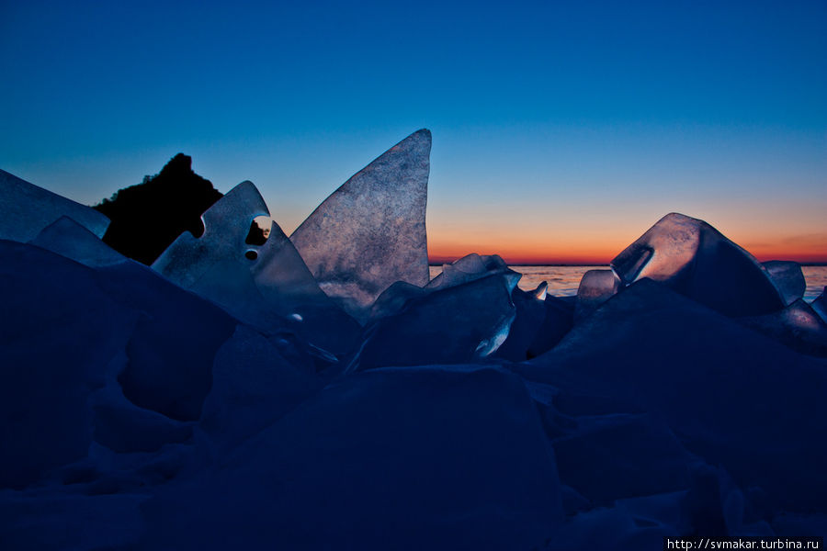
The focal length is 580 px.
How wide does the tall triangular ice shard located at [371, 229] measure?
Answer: 0.46 metres, roughly.
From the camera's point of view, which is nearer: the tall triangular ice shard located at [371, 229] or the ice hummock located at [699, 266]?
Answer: It looks like the ice hummock is nearer.
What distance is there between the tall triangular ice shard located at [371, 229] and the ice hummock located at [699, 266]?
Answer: It comes to 1.15 metres.
